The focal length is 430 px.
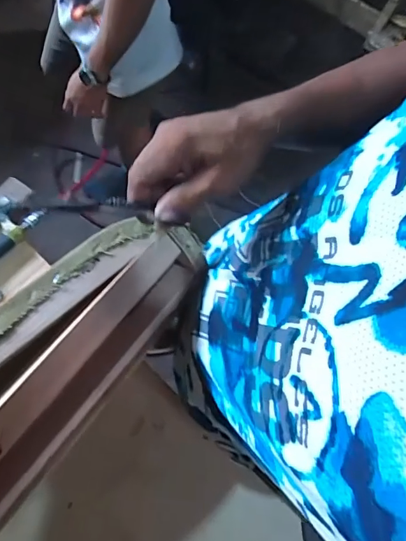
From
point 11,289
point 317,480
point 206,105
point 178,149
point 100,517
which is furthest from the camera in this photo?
point 206,105

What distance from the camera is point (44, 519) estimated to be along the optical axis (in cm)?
76.3

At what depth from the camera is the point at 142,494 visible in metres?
0.811

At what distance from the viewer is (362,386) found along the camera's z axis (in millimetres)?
243

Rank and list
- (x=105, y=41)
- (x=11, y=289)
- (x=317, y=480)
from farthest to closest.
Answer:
(x=11, y=289) > (x=105, y=41) > (x=317, y=480)

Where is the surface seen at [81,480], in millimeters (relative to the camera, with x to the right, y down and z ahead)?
(-213, 348, 793)

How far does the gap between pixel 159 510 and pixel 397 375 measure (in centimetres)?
70.1

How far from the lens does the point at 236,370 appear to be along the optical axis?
37.7 centimetres

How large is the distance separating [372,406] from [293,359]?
0.070 meters

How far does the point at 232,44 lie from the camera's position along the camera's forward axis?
1721mm

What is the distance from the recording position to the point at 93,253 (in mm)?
437

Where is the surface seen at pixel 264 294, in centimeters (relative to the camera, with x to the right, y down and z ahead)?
(4.7, 1.5, 36.4)

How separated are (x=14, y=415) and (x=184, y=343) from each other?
24.5 cm

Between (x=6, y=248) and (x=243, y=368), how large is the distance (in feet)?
2.226

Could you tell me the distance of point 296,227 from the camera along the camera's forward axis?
343mm

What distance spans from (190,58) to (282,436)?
69.54 inches

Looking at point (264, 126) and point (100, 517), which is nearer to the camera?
point (264, 126)

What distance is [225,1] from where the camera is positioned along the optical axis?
1483 mm

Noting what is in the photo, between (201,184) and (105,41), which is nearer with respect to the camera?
(201,184)

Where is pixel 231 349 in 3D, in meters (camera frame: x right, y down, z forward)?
(0.022, 0.063, 0.388)

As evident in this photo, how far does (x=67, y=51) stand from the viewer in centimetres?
102.5

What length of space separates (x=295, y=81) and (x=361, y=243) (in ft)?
7.112

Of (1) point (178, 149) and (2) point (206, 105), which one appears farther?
(2) point (206, 105)
